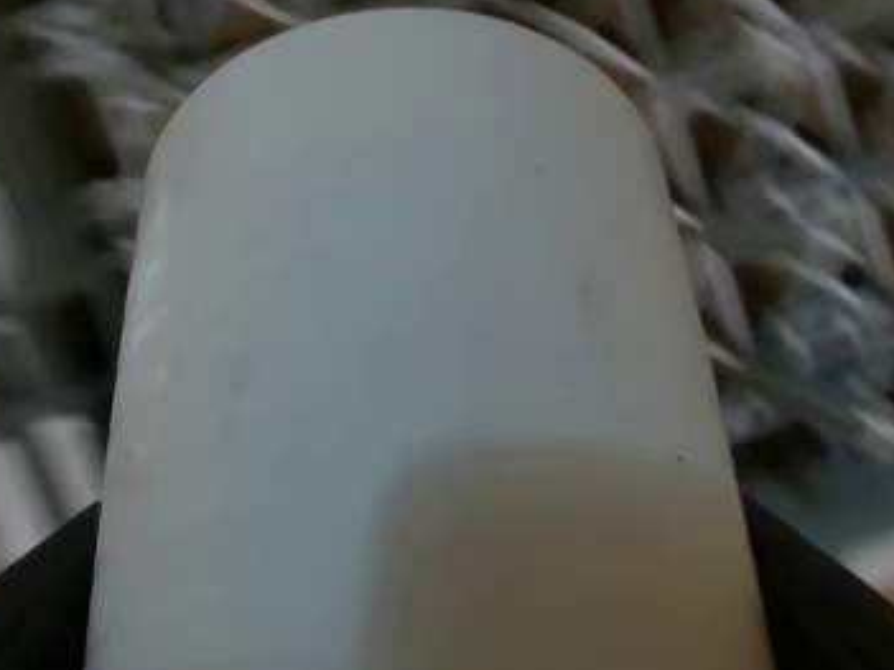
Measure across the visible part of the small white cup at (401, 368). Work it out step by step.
Physical span ≈ 6.0 cm
Edges: (120, 368), (709, 368)
Span in the image = 709 − 120 = 589 px
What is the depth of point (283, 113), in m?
0.08
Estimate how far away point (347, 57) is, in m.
0.08
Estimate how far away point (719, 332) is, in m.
0.29
